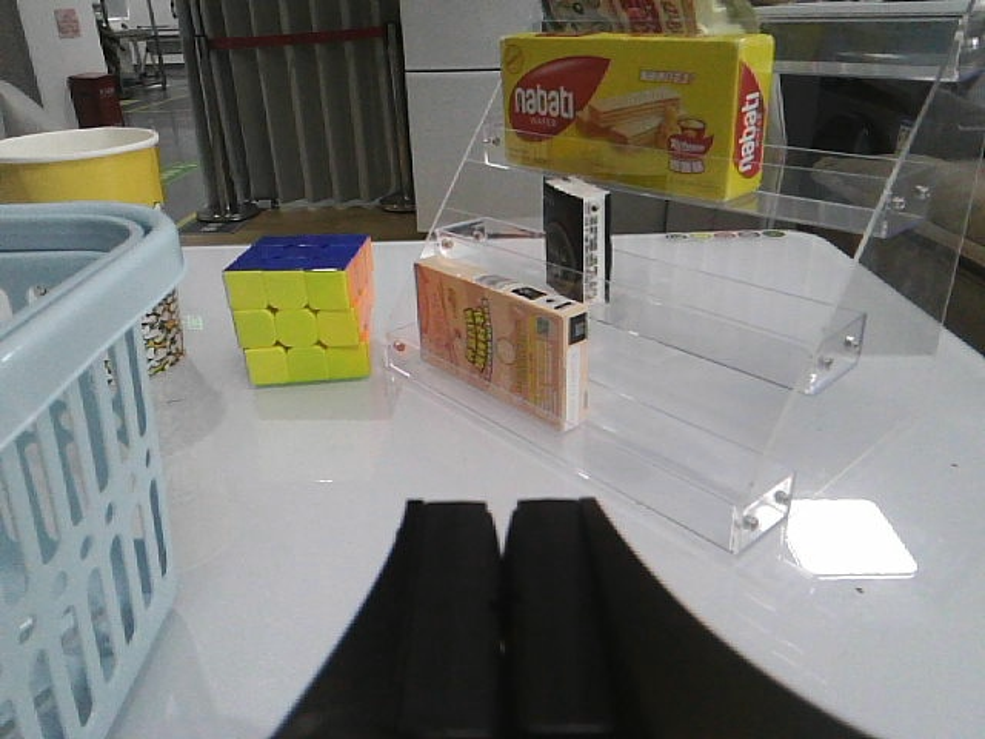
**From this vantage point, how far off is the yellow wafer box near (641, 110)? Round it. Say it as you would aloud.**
forty-eight centimetres

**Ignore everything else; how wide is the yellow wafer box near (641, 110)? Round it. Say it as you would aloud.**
nine centimetres

